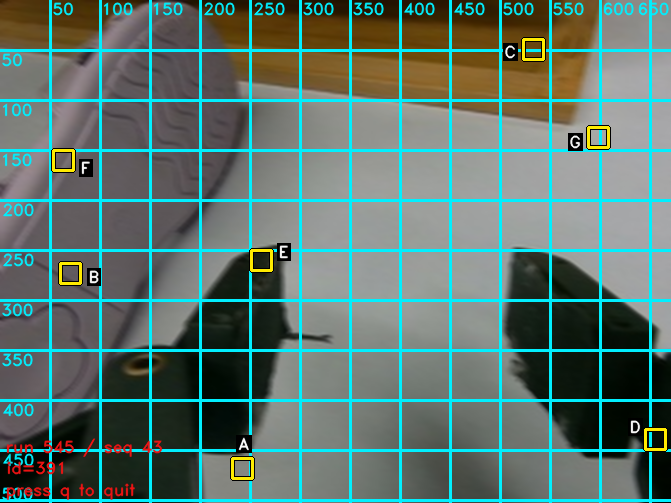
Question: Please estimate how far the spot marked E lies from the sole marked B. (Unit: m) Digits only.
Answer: 0.076

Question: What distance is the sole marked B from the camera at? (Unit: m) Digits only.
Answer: 0.137

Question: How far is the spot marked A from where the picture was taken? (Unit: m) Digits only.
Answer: 0.129

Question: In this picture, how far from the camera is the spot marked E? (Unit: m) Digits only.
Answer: 0.094

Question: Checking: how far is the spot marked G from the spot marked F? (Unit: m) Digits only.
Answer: 0.189

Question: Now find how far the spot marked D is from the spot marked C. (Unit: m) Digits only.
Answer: 0.199

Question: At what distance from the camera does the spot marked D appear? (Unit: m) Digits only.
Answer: 0.064

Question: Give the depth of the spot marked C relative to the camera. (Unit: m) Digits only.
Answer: 0.212

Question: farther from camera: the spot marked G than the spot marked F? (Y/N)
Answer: Y.

